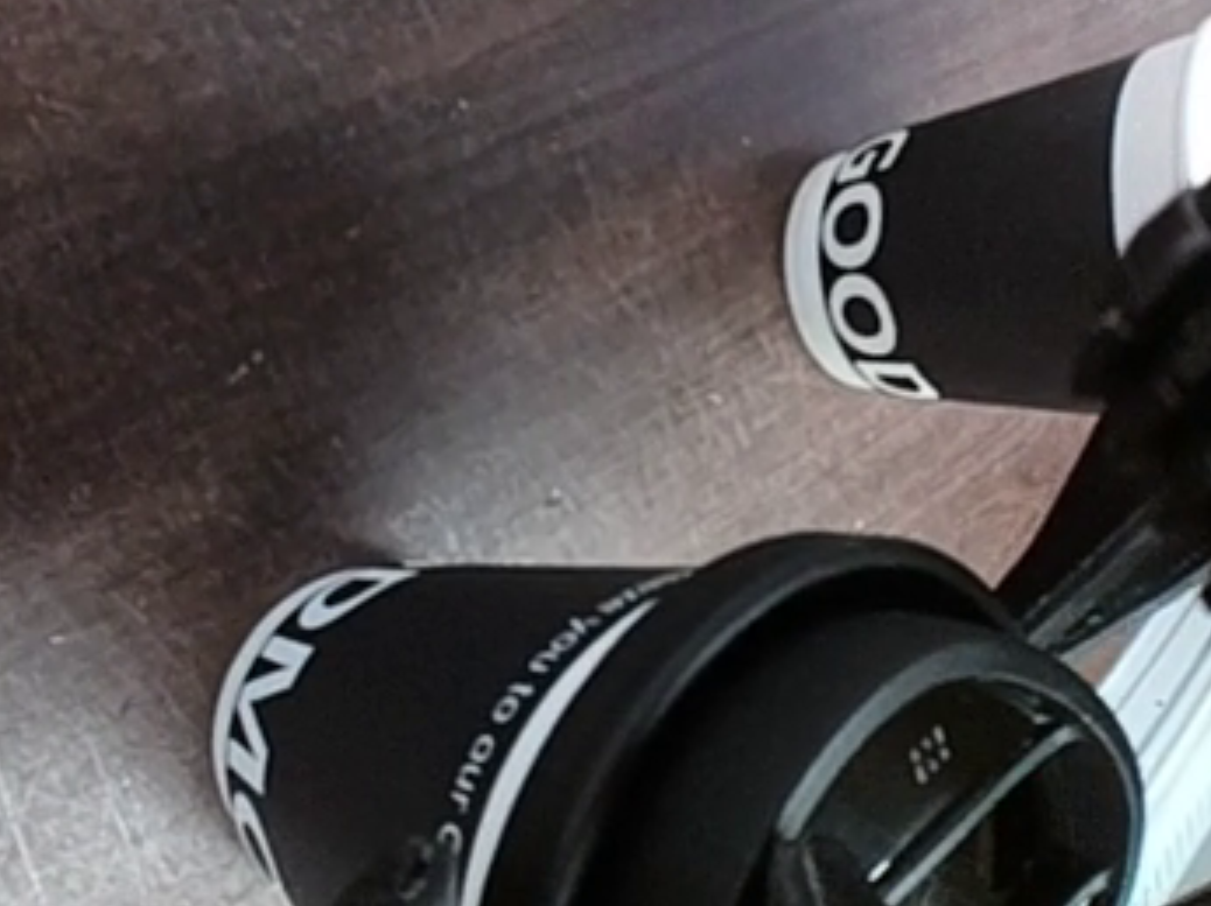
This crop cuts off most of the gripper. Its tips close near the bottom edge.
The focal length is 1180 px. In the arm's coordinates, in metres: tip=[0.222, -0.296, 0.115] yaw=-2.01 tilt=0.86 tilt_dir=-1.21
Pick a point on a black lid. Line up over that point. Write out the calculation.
Black lid: pixel (866, 792)
Where the gripper would land: (611, 891)
Offset right in the image ≈ 0.024 m
Offset up in the image ≈ 0.006 m
Image right, in the arm's axes = (cos(yaw), sin(yaw)) = (cos(-2.01), sin(-2.01)) = (-0.425, -0.905)
Image up, in the arm's axes = (-sin(yaw), cos(yaw)) = (0.905, -0.425)
Move = offset right × image right + offset up × image up = 0.024 × (-0.425, -0.905) + 0.006 × (0.905, -0.425) = (-0.005, -0.024) m
New position = tip + move = (0.222, -0.296) + (-0.005, -0.024) = (0.217, -0.320) m
Distance to move = √((-0.005)² + (-0.024)²) = 0.025 m
Lined up already (within 0.02 m)? 0.025 ≥ 0.02, so no
